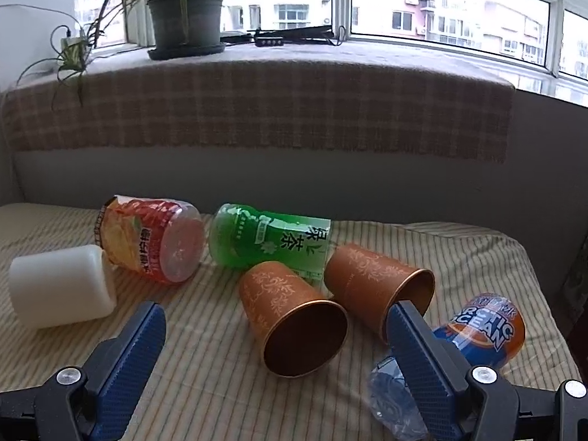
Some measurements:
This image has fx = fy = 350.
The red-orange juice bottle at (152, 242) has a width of 7.7 cm.
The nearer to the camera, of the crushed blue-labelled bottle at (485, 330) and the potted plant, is the crushed blue-labelled bottle.
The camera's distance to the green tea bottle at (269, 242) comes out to 33.6 cm.
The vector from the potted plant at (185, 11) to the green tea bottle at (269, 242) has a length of 43.7 cm.
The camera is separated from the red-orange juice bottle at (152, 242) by 30.4 cm.
